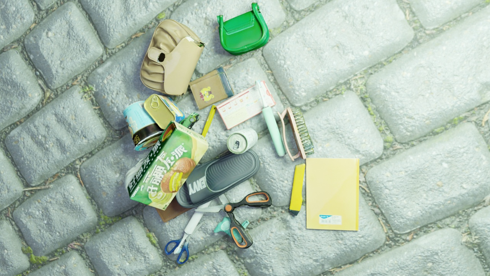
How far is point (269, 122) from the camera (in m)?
0.952
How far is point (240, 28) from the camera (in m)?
0.918
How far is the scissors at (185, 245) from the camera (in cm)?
109.7
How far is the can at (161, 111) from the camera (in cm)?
101.9
